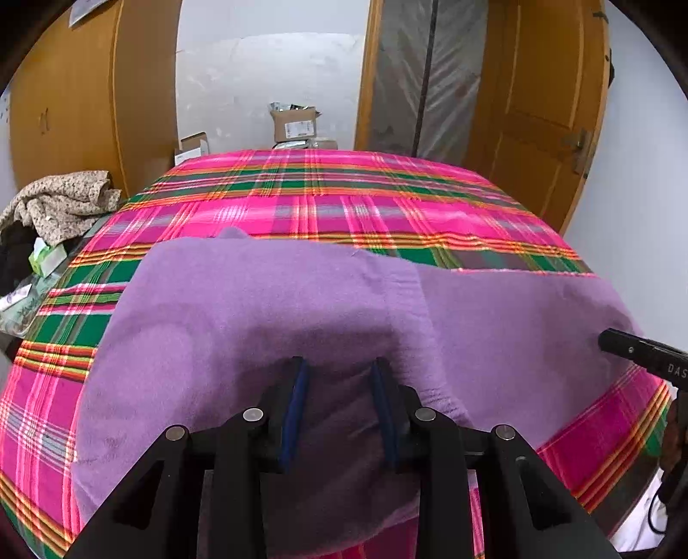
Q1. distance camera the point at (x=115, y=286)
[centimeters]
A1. Around 18.2cm.

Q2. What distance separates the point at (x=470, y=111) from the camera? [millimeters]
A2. Its depth is about 1327mm.

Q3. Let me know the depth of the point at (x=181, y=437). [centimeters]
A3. 6.3cm from the camera.

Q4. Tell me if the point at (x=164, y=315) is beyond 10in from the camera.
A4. no

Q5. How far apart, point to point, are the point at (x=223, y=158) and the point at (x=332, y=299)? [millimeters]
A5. I'd say 503mm.

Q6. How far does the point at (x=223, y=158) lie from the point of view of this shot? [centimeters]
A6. 47.3cm, roughly.

